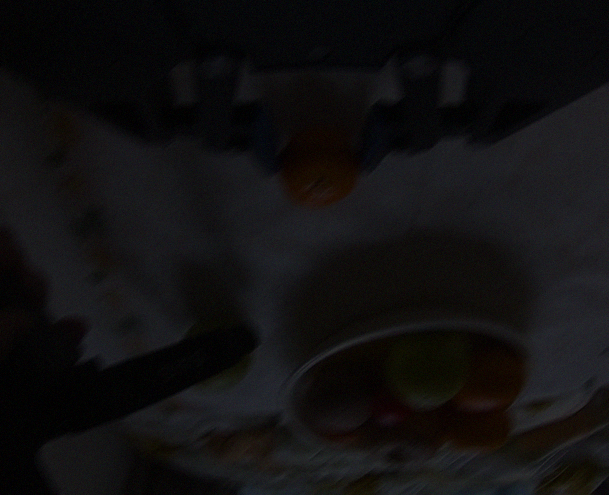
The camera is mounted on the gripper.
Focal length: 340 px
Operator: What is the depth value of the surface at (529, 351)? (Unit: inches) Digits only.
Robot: 7.2
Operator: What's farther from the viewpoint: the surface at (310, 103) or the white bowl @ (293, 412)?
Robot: white bowl @ (293, 412)
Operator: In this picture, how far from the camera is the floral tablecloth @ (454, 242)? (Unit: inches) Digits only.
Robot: 7.1
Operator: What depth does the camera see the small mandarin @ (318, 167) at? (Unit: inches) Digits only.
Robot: 5.1
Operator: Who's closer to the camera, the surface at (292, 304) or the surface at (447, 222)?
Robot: surface at (447, 222)
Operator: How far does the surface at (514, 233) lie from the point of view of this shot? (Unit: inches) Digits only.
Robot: 6.9
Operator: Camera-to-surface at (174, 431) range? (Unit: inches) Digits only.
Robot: 29.1
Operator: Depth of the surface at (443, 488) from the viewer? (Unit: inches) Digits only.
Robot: 33.9
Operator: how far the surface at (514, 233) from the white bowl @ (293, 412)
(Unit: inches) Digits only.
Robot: 7.9
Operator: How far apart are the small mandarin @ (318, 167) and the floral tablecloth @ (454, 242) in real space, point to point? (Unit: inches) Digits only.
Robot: 3.9
